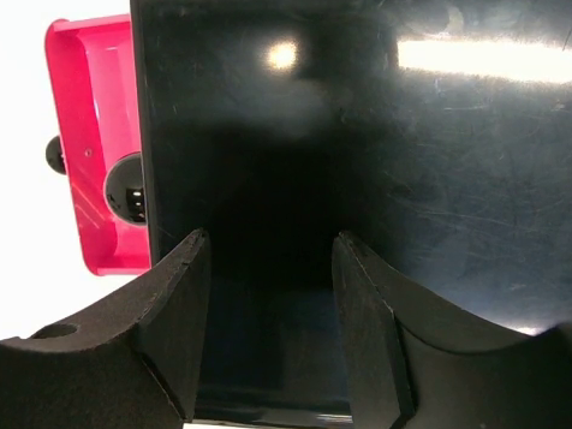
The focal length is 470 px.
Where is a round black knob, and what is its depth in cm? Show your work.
Pixel: (123, 190)
Opposite edges: (121, 159), (127, 221)
Apparent size = sqrt((127 - 121)^2 + (221 - 159)^2) = 62 px
Real size: about 2.4 cm
Distance = focal length * real size / apparent size = 470 * 2.4 / 62 = 18.2 cm
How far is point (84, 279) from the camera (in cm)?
37.3
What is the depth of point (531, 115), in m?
0.135
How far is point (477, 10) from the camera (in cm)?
13.0
